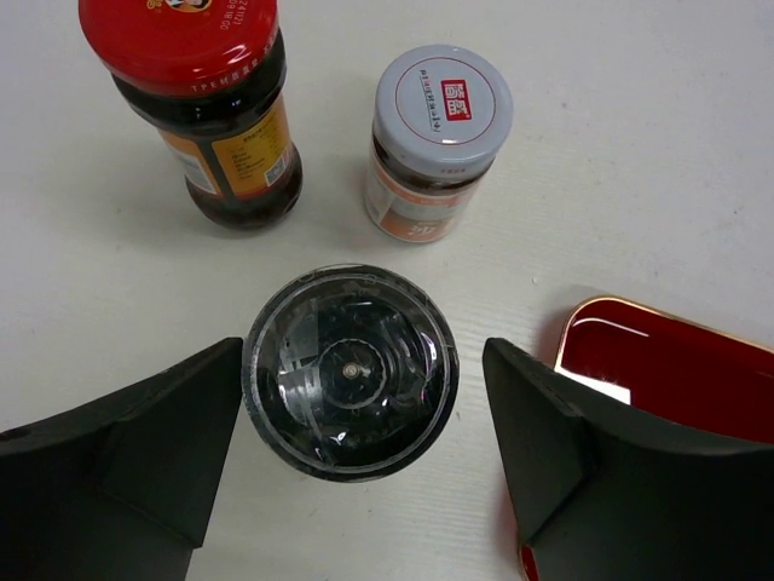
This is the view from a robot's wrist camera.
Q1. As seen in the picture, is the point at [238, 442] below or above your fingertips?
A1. below

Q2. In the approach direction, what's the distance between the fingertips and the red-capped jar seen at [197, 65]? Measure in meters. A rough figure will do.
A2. 0.07

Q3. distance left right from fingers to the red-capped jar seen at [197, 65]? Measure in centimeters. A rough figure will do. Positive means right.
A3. -5

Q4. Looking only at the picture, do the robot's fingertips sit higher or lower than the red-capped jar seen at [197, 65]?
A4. lower

